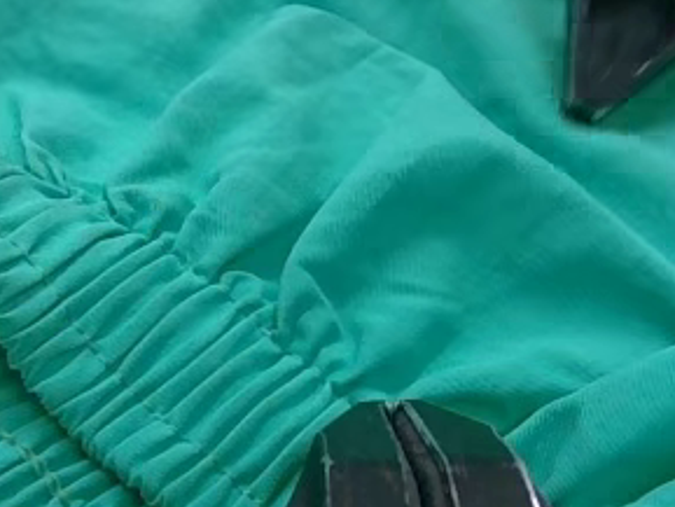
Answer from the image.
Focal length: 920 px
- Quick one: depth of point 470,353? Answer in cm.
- 11.1 cm
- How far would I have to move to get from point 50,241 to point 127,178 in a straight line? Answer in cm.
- 2.4 cm
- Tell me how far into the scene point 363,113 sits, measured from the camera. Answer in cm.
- 13.6 cm
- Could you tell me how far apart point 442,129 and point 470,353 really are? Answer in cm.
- 3.2 cm
